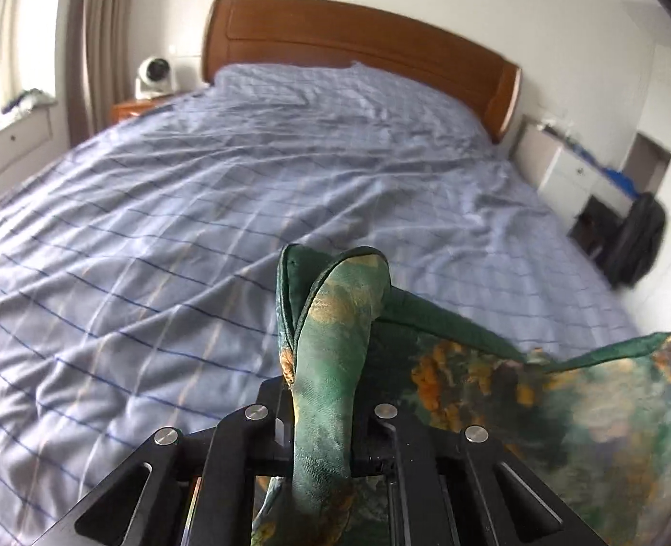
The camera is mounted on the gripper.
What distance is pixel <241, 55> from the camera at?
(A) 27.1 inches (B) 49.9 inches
B
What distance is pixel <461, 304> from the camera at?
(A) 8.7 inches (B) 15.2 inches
B
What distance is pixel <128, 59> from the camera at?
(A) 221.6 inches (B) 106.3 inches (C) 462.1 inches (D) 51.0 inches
D
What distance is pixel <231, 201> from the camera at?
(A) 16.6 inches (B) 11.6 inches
A
